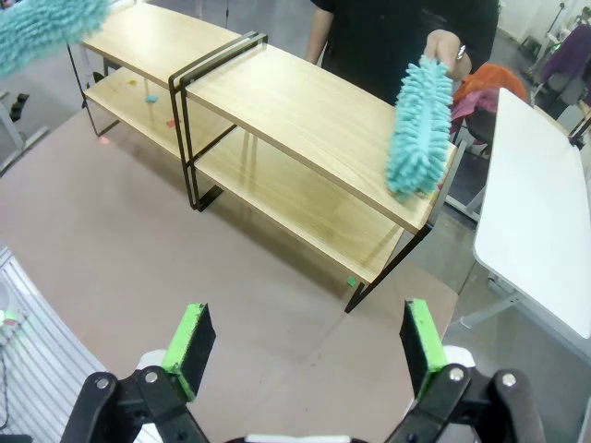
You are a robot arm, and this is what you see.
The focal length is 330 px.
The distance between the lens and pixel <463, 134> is 216 cm.
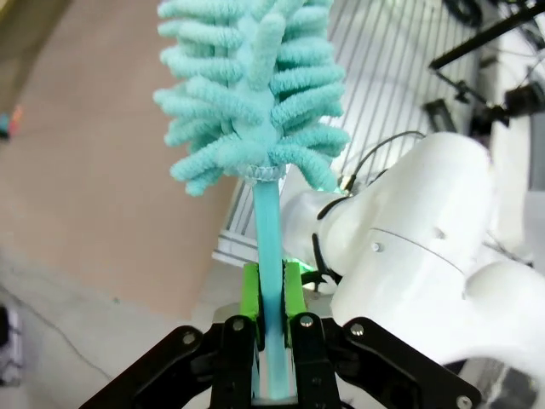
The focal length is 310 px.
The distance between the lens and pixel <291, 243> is 56 cm.
